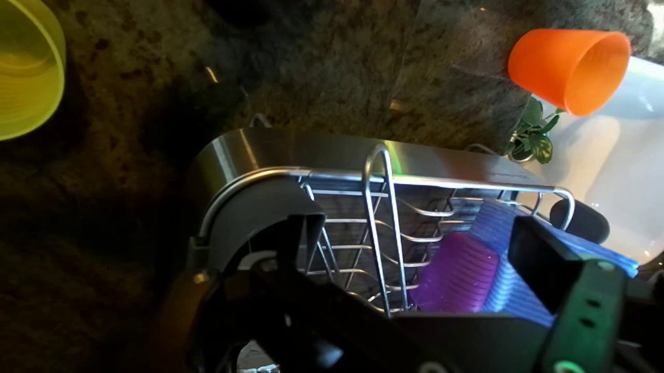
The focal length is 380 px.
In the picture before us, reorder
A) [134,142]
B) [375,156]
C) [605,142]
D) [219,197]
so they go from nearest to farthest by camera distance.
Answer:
[219,197] → [375,156] → [134,142] → [605,142]

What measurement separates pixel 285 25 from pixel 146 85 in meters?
0.113

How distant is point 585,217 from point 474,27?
0.723ft

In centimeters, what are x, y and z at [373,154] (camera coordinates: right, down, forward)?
(2.3, -2.0, 22.9)

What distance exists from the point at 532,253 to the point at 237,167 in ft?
0.512

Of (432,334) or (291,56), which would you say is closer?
(432,334)

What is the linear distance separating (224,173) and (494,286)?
311 millimetres

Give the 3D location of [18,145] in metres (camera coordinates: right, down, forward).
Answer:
(-0.220, -0.030, 0.265)

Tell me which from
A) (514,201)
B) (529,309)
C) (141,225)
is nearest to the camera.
(141,225)

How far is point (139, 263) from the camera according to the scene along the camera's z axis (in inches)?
13.63

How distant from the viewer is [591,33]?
0.333 m

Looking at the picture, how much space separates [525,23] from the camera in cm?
38.7

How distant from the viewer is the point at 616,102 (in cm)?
85.0

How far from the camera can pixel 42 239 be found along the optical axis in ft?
0.993

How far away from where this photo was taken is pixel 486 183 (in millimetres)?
298

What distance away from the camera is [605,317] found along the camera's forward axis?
0.086 meters

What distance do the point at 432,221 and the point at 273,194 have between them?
0.240m

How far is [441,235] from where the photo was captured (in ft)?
1.285

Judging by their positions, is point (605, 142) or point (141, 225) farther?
point (605, 142)

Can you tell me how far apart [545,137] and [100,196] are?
2.048 feet

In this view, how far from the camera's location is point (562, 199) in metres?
0.400

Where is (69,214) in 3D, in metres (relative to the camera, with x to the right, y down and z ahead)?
(-0.210, 0.021, 0.302)

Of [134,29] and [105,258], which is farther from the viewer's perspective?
[105,258]
